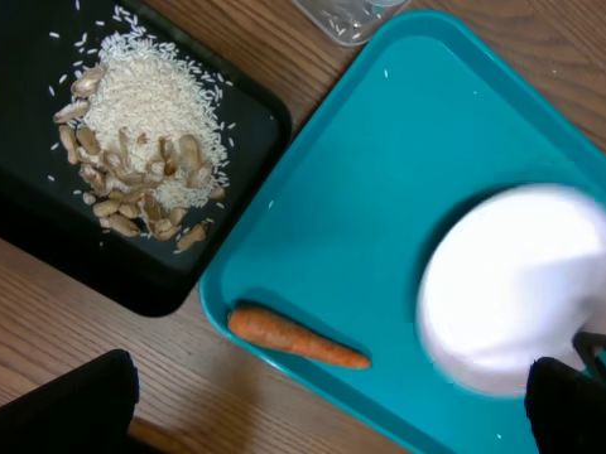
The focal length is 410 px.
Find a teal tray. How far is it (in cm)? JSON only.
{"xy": [431, 131], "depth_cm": 32.4}
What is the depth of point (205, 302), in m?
0.321
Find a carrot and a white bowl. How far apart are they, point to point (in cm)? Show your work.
Carrot: at (258, 325), depth: about 31.7 cm
White bowl: at (527, 279), depth: about 35.5 cm
Offset across the image: about 22.8 cm
Depth offset = 35.5 - 31.7 = 3.8 cm
Total distance = sqrt(offset across the image^2 + depth offset^2) = sqrt(22.8^2 + 3.8^2) = 23.1 cm
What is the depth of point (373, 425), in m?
0.366
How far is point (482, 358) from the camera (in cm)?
36.5
